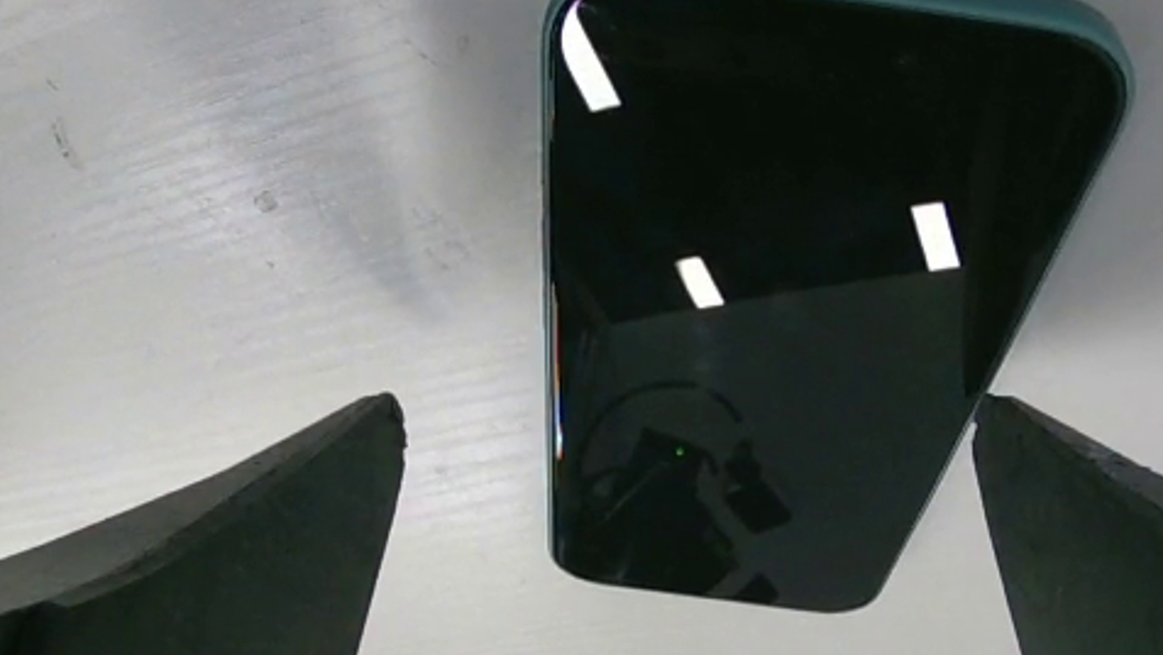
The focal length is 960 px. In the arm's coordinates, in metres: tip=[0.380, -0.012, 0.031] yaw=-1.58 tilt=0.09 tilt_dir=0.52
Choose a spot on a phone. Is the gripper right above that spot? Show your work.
Phone: at (819, 169)
Going straight down, the gripper lands at: (689, 363)
Offset right in the picture ≈ 0.018 m
Offset up in the picture ≈ 0.040 m
Picture right, in the arm's axes = (cos(yaw), sin(yaw)) = (cos(-1.58), sin(-1.58)) = (-0.009, -1.000)
Picture up, in the arm's axes = (-sin(yaw), cos(yaw)) = (1.000, -0.009)
Move = offset right · picture right + offset up · picture up = 0.018 · (-0.009, -1.000) + 0.040 · (1.000, -0.009) = (0.040, -0.018) m
New position = tip + move = (0.380, -0.012) + (0.040, -0.018) = (0.420, -0.030) m
Distance to move = √(0.040² + (-0.018)²) = 0.044 m
Lined up (within 0.02 m)? 0.044 ≥ 0.02, so no
